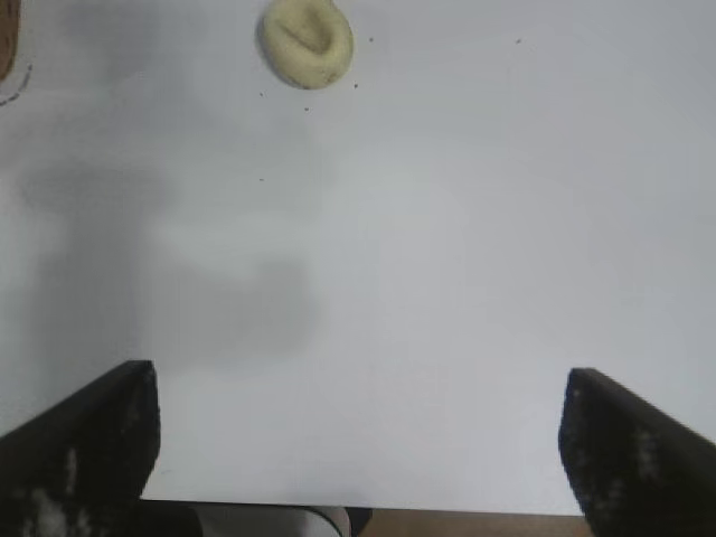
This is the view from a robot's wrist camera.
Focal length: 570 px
**Question:** What's the distance from my viewpoint to pixel (699,161)? Answer in a sentence.
**Answer:** It's roughly 37.0 centimetres from the lens.

**Question:** Checking: how far is pixel (425,165) from my camera right now? Answer in a sentence.
**Answer:** I'd estimate 37.5 centimetres.

**Question:** Looking at this photo, what's the depth of pixel (402,178)? Tell me briefly.
**Answer:** 37.4 centimetres from the camera.

**Question:** Check which of pixel (313,28) and pixel (144,442) is farther from the camera. Tell me briefly.
**Answer:** Probably pixel (313,28).

**Question:** How far back from the lens is pixel (153,489)? Tell me briefly.
**Answer:** Roughly 35.0 centimetres.

**Question:** i need the depth for pixel (700,319)
Answer in a sentence.
**Answer:** The depth is 35.7 centimetres.

**Question:** How far would I have to move to get from pixel (144,442) to pixel (700,319) in a straight line? Answer in a sentence.
**Answer:** They're about 35.1 centimetres apart.

